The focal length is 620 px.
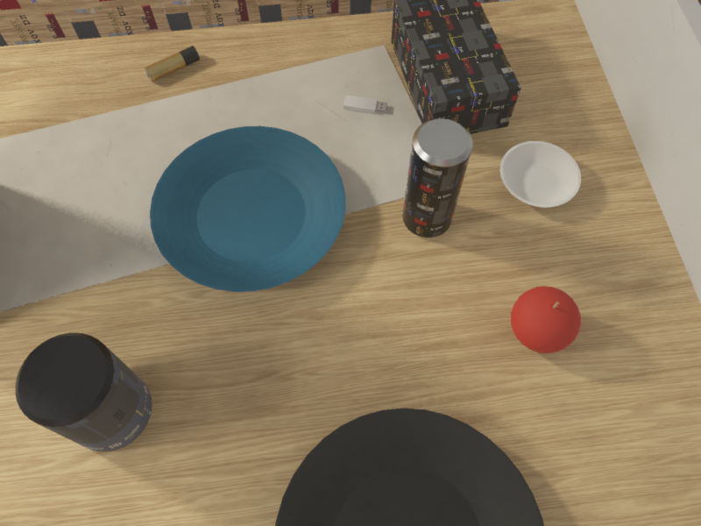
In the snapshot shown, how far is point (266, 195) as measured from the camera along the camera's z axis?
26.25 inches

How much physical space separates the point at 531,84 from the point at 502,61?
90 mm

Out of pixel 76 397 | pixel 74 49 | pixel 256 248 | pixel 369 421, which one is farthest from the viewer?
pixel 74 49

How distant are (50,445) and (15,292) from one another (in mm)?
165

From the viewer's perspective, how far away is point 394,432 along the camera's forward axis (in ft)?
1.77

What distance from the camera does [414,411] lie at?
54.1 cm

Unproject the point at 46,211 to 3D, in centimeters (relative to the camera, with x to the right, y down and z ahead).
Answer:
(-32.8, -5.5, 66.3)

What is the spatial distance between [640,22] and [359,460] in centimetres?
54.4

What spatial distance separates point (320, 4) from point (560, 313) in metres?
0.80

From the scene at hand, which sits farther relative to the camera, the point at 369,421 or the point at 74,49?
the point at 74,49

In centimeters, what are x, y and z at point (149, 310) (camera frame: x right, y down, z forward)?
(-20.0, 4.7, 61.2)

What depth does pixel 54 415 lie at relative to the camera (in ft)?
1.49

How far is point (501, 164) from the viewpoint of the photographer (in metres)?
0.67

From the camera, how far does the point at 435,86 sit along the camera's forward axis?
0.66 metres

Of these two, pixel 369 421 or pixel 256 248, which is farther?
pixel 256 248

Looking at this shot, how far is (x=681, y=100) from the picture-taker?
60.8 centimetres

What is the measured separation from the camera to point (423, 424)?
1.774 ft

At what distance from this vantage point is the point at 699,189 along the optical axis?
59.5cm

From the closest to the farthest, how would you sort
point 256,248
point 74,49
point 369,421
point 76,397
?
1. point 76,397
2. point 369,421
3. point 256,248
4. point 74,49

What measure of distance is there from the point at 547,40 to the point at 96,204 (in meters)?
0.58

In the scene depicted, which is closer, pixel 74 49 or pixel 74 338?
pixel 74 338

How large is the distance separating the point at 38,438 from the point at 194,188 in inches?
11.24

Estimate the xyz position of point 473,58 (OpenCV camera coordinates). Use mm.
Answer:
(135, -224, 675)
